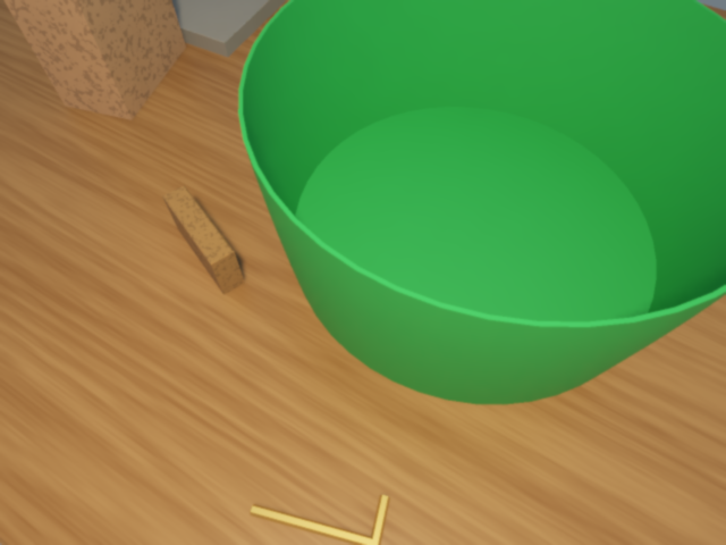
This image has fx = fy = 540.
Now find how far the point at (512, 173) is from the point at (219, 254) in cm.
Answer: 18.8
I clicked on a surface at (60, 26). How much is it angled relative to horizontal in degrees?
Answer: 90
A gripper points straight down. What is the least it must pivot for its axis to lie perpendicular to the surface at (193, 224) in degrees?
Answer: 1
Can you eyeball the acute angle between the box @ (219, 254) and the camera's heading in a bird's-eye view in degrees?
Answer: 37
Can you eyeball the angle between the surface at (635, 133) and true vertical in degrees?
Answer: 7
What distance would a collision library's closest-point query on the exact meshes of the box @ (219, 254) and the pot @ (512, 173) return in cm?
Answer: 2.5
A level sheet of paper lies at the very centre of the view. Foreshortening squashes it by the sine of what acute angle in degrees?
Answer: 58
